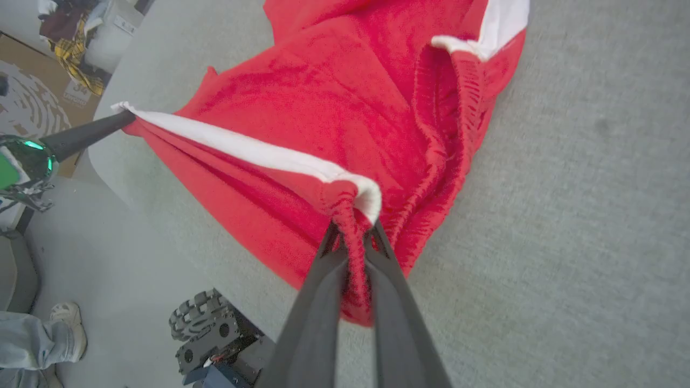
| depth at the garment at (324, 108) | 0.213 metres. |
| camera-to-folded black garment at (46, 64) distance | Folded black garment not found. |
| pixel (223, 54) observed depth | 0.310 metres. |
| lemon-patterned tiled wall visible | False. |
